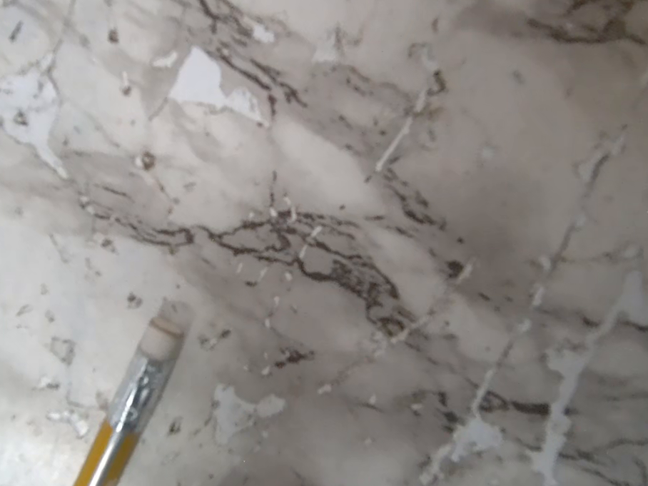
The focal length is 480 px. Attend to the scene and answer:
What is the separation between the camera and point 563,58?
102 millimetres

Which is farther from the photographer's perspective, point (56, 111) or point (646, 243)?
point (646, 243)

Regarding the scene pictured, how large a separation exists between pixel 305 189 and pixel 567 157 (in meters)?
0.05

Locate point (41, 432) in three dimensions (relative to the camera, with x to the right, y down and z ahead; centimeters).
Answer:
(-5.6, 3.5, 8.7)

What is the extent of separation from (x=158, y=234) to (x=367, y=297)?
0.04m

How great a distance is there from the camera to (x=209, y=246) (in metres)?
0.09

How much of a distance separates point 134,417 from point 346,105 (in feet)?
0.23

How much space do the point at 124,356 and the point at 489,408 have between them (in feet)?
0.25

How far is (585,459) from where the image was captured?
0.11 meters

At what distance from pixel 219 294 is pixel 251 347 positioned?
0.039 feet

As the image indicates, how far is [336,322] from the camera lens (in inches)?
3.82

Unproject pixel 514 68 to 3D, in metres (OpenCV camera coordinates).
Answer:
(0.036, -0.031, 0.101)

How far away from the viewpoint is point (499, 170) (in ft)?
0.33

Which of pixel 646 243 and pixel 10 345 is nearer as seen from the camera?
pixel 10 345

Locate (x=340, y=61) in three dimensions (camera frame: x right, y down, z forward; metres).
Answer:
(0.002, -0.032, 0.094)

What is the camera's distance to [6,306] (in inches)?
3.33

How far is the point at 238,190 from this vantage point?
3.61 inches

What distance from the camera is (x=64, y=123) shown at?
8.5 cm

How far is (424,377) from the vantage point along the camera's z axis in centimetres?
10.1

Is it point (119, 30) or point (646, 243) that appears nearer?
point (119, 30)

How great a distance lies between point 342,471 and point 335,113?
0.221 feet
